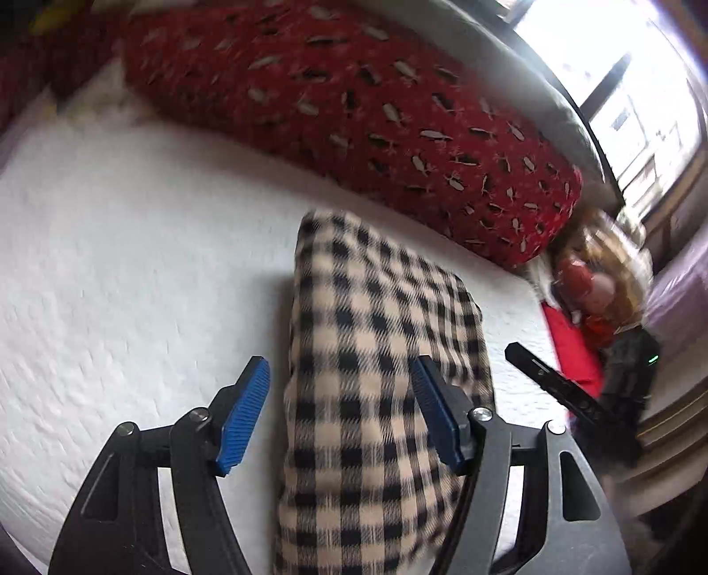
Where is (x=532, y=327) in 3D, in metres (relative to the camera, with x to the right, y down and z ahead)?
(0.414, 0.080, 0.498)

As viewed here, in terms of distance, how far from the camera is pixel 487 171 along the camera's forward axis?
0.43 metres

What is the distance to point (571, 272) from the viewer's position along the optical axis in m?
0.68

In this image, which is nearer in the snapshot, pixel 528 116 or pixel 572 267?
pixel 528 116

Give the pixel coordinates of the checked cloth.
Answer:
[376,354]

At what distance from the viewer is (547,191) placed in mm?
447

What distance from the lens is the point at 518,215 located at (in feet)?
1.64

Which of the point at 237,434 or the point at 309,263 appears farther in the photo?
the point at 309,263

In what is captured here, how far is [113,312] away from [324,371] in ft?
0.54

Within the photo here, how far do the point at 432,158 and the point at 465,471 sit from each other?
1.586 ft

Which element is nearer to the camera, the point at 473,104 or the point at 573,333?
the point at 473,104

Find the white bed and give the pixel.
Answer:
(132, 265)

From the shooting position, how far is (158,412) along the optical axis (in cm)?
13.4

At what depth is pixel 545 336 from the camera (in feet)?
1.69

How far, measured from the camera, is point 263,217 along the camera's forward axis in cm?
29.0

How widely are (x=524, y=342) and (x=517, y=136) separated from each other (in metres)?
0.40

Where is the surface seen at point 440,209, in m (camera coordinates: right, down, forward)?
(0.192, -0.166, 0.508)

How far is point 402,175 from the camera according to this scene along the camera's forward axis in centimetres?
45.8

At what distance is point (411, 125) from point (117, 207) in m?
0.44
